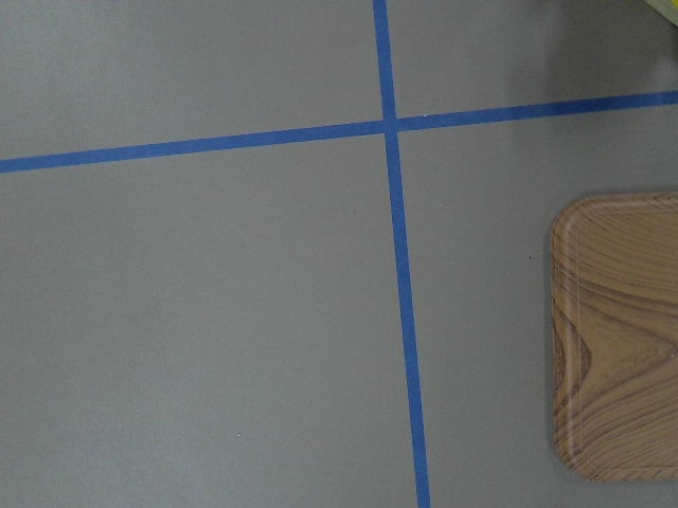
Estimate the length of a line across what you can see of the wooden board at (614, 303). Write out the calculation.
Physical size: about 22.0 cm
Opposite edges: (614, 196), (614, 479)
Apparent size = 479 - 196 = 283 px
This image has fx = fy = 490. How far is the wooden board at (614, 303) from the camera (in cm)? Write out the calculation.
Depth = focal length * physical size / apparent size = 490 * 22.0 / 283 = 38.1 cm
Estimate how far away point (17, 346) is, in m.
0.411
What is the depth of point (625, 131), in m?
0.374
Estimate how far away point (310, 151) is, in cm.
38.8
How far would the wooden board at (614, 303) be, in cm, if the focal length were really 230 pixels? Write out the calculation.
Depth = focal length * physical size / apparent size = 230 * 22.0 / 283 = 17.9 cm
